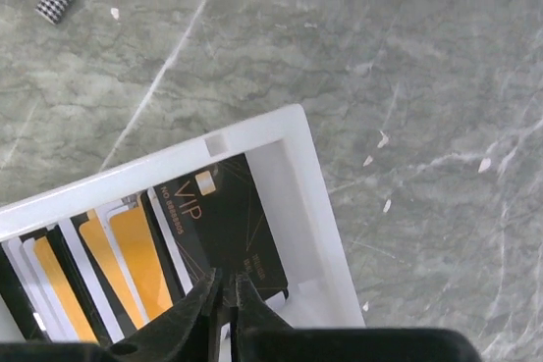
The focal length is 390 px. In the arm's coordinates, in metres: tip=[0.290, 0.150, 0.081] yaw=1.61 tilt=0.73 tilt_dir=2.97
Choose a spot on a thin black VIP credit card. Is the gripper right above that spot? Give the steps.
Thin black VIP credit card: pixel (212, 209)
Spot straight below the gripper: (215, 244)
Error right in the image ≈ -0.001 m
Error up in the image ≈ 0.019 m
Image right, in the arm's axes = (cos(yaw), sin(yaw)) = (cos(1.61), sin(1.61)) = (-0.039, 0.999)
Image up, in the arm's axes = (-sin(yaw), cos(yaw)) = (-0.999, -0.039)
Move = error right × image right + error up × image up = -0.001 × (-0.039, 0.999) + 0.019 × (-0.999, -0.039) = (-0.019, -0.002) m
New position = tip + move = (0.290, 0.150) + (-0.019, -0.002) = (0.271, 0.148) m
Distance to move = √((-0.019)² + (-0.002)²) = 0.019 m
Lined up (within 0.02 m)? 0.019 < 0.02, so yes
